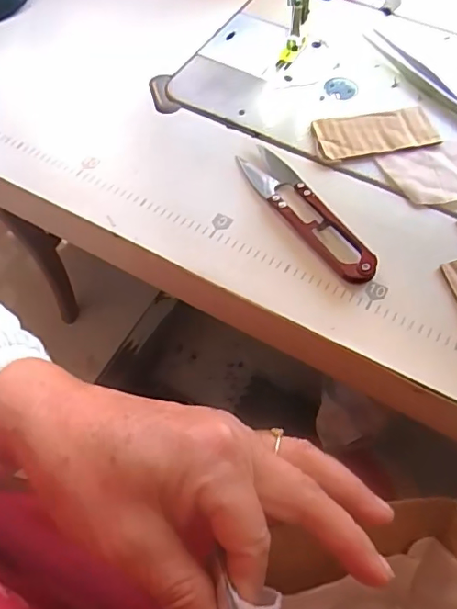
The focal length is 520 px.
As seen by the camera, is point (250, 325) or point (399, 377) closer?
point (399, 377)

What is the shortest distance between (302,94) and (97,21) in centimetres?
19.4

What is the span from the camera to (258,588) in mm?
202

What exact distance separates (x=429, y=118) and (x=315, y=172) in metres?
0.094

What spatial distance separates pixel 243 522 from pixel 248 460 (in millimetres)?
25

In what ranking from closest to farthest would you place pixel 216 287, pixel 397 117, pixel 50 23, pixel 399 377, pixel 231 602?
pixel 231 602
pixel 399 377
pixel 216 287
pixel 397 117
pixel 50 23

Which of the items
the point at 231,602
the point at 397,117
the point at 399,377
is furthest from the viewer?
the point at 397,117

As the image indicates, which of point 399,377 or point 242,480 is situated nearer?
point 242,480

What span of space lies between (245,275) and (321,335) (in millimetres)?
57

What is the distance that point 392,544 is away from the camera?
0.904 ft

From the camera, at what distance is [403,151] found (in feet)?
1.099

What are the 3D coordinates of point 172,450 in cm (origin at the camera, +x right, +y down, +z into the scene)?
(-2.2, 5.6, 19.9)

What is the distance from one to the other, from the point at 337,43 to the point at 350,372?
26.8 centimetres

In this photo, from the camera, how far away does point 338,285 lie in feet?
0.945

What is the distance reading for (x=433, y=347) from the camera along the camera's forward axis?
267 mm

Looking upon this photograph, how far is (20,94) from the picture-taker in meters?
0.389

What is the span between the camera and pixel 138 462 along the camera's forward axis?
20.0 centimetres

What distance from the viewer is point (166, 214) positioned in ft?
1.047

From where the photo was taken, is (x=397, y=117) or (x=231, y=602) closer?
(x=231, y=602)

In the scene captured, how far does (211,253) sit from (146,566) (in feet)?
0.548

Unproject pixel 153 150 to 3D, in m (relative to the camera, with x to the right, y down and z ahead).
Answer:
(-0.050, -0.103, 0.350)

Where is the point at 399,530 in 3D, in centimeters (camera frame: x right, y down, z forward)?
(9.1, 12.0, 27.1)

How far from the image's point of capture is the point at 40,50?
1.384ft
